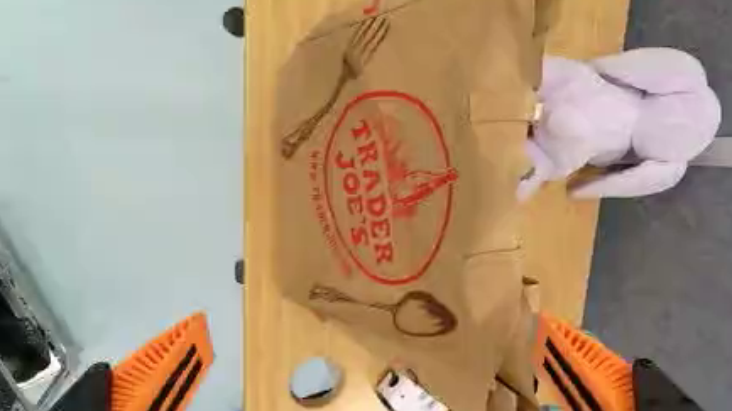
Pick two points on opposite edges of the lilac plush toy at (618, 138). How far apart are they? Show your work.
Real size ≈ 19.6 cm
Endpoints: (616, 55), (620, 194)
Size in pixels = √((620 − 616)² + (194 − 55)²) = 139 px
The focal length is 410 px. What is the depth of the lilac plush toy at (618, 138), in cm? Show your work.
Distance from the camera = focal length × real size ÷ size in pixels = 410 × 19.6 ÷ 139 = 57.8 cm
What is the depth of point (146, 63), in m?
1.035
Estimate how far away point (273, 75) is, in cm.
49.7
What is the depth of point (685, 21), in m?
0.611
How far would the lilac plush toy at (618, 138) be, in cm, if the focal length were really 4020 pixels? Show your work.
Distance from the camera = focal length × real size ÷ size in pixels = 4020 × 19.6 ÷ 139 = 566.8 cm
